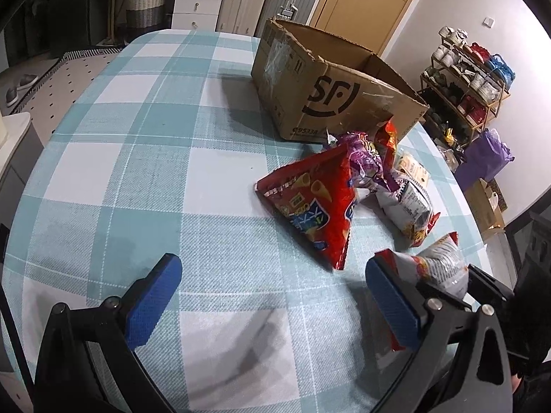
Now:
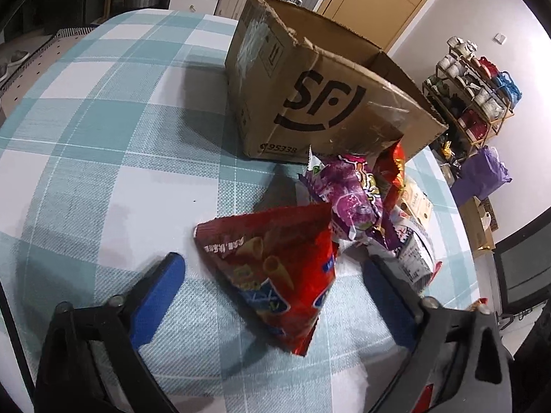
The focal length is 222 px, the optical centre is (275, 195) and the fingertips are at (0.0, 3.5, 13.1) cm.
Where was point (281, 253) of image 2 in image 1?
[322, 178]
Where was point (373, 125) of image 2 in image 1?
[369, 109]
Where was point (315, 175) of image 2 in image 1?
[333, 145]
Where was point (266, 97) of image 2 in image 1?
[296, 95]
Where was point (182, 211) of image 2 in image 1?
[243, 175]
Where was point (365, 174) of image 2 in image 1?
[367, 142]
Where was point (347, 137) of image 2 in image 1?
[351, 120]
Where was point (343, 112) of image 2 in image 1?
[347, 101]
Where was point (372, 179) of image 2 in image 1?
[373, 145]
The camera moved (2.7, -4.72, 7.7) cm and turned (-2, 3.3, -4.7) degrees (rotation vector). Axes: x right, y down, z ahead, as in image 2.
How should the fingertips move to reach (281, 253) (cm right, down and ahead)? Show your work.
Same point in image 1: (322, 178)
Lens distortion: small
Without the rotation = (322, 178) rotated by (2, -3.3, 4.7) degrees = (310, 174)
Parallax in y = 174 - 253 = -79 px
Pixels from centre = 174 - 195 = -21 px
Depth = (focal length * move down - pixels from centre * move ahead) / parallax = (222 * (-4.72) - (-21) * 7.7) / (-79) = (-1047.84 - (-161.7)) / (-79) = -886.14 / (-79) = 11.2 cm
Right of the camera = (x - centre x) * depth / focal length = (281 - 275) * 11.2 / 222 = 0.3 cm
Down from the camera = (y - centre y) * depth / focal length = (253 - 195) * 11.2 / 222 = 2.9 cm
Offset = (right, down, depth) - fingertips = (0.3, 2.9, 11.2) - (0.0, 3.5, 13.1) = (0.3, -0.6, -1.9) cm
Is that point where the fingertips would close? yes
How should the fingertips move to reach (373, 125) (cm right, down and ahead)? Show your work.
Same point in image 1: (369, 109)
Lens distortion: too large to triangulate
Depth by eye: about 18.4 cm
Right of the camera: about 9.1 cm
Down from the camera: about -6.5 cm
Offset = (right, down, depth) - fingertips = (9.1, -6.5, 18.4) - (0.0, 3.5, 13.1) = (9.1, -10.0, 5.3) cm
Is that point where the fingertips would close? no
